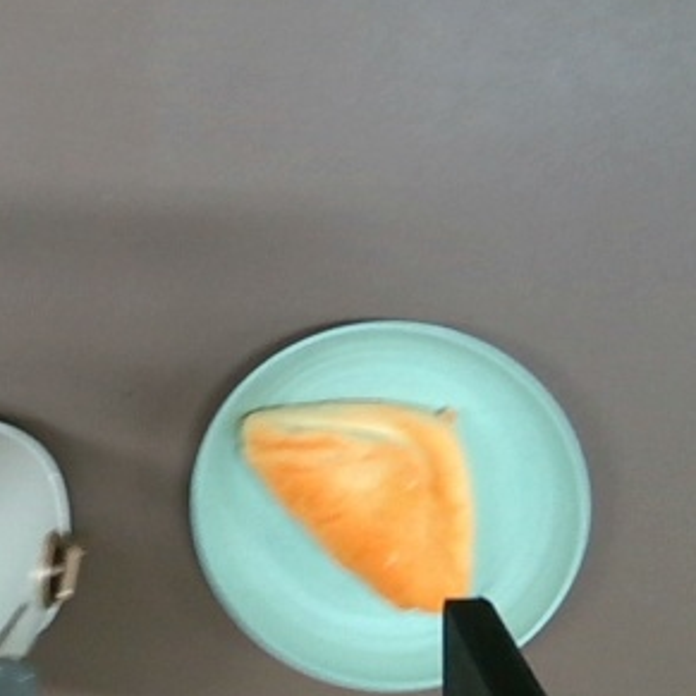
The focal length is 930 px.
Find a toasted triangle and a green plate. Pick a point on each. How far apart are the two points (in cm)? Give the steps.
Toasted triangle: pixel (374, 479), depth ≈ 44.4 cm
Green plate: pixel (304, 611), depth ≈ 49.9 cm
Gap across the image ≈ 8.9 cm
Depth gap = 49.9 − 44.4 = 5.5 cm
Total distance = √(gap across the image² + depth gap²) = √(8.9² + 5.5²) = 10.5 cm
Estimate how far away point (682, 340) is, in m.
0.464
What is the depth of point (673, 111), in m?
0.447
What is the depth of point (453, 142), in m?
0.460
